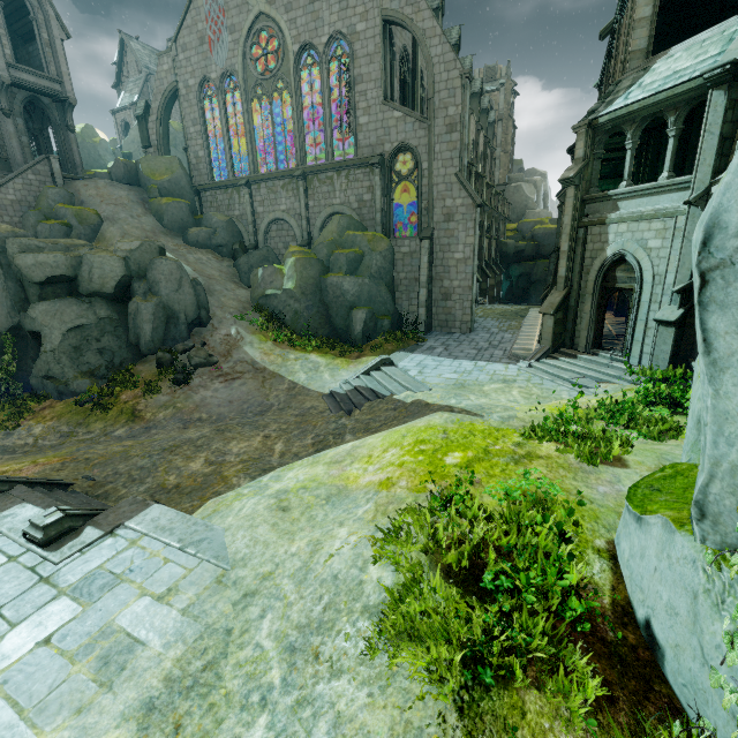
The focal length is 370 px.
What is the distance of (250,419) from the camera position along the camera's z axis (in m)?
15.0

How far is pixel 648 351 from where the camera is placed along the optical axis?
1284 cm

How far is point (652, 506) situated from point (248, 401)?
1517 cm

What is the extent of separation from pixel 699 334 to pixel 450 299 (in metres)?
20.9

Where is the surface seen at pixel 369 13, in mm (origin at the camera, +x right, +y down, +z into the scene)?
(33, -20215, 20969)

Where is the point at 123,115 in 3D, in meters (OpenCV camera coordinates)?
(-35.82, -37.00, 53.94)

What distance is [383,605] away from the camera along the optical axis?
14.5ft

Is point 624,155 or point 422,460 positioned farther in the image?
point 624,155

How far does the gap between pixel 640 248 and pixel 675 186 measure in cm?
195

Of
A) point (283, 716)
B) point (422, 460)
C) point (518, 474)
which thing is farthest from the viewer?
point (422, 460)

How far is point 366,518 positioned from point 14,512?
7526mm

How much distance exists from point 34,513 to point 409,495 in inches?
305

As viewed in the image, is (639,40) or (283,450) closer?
(283,450)

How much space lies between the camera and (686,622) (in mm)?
3156

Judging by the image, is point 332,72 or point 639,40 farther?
point 332,72

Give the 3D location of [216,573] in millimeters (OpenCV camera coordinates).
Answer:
(-2486, 3330, 6004)

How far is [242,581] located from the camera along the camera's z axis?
5.74m

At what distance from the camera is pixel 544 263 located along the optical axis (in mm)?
50469

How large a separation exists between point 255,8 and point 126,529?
102 feet

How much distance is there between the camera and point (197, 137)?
28.4 meters

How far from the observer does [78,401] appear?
52.5ft

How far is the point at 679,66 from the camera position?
1138 centimetres

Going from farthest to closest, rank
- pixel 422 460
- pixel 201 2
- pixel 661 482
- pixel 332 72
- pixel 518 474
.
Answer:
pixel 332 72 > pixel 201 2 > pixel 422 460 > pixel 518 474 > pixel 661 482
